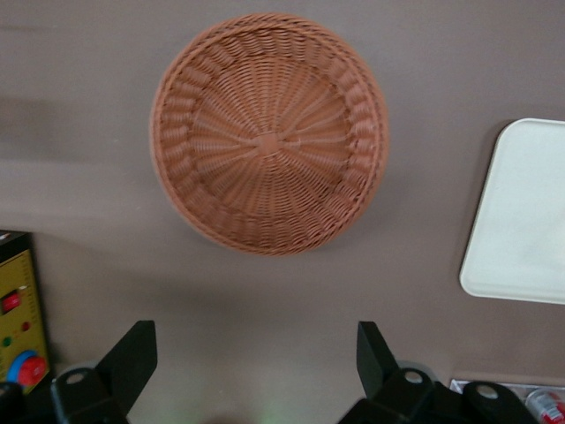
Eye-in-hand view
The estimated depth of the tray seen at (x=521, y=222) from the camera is 49.6 cm.
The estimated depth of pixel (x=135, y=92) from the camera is 45.7 cm.
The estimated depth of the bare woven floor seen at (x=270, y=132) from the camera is 46.0 cm.
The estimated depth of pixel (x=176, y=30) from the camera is 43.3 cm.
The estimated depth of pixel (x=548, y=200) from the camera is 48.5 cm.
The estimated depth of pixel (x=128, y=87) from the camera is 45.6 cm.
